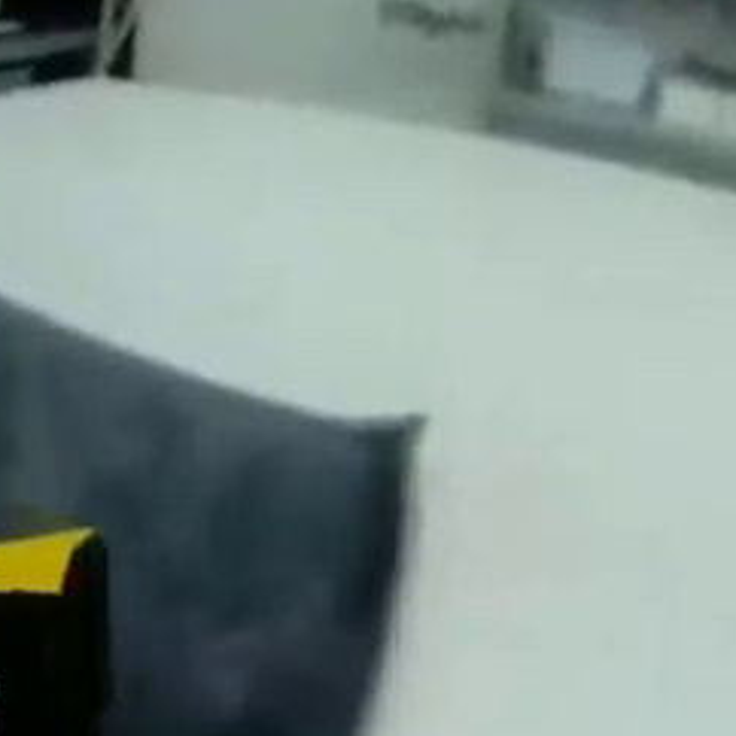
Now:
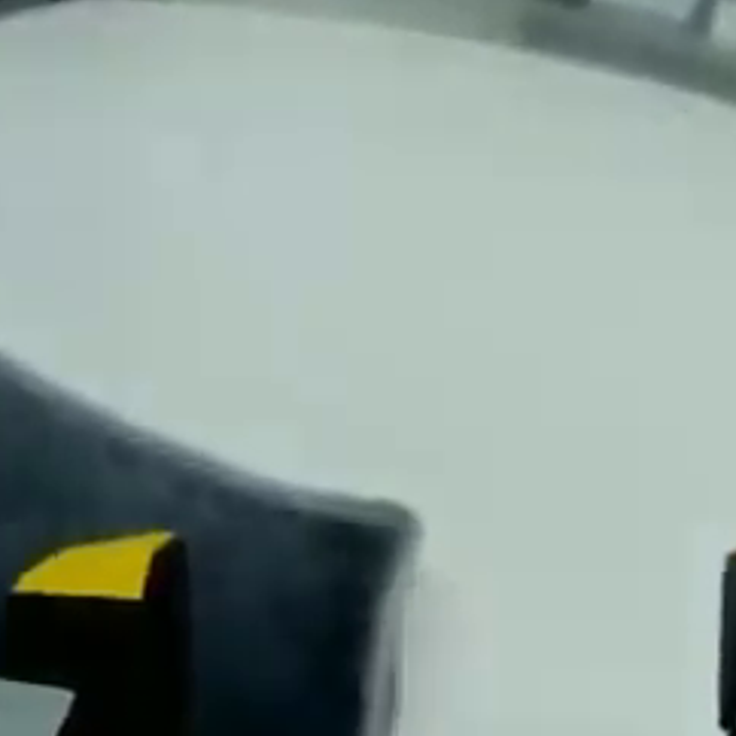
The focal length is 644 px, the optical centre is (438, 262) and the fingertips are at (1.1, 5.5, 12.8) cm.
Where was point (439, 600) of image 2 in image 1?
[452, 503]
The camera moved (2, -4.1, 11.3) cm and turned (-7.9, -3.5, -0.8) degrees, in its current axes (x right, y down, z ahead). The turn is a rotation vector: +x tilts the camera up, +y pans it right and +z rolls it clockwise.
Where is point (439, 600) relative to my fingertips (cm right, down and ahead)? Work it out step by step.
Same point in image 1: (452, 503)
Lens distortion: too large to triangulate
Depth by eye ≈ 15.8 cm
Right of the camera ≈ 0.0 cm
Down from the camera ≈ 9.2 cm
From the fingertips = (right, down, depth) - fingertips = (0.0, 9.2, 15.8) - (1.1, 5.5, 12.8) = (-1.1, 3.7, 3.0) cm
Between the fingers? no
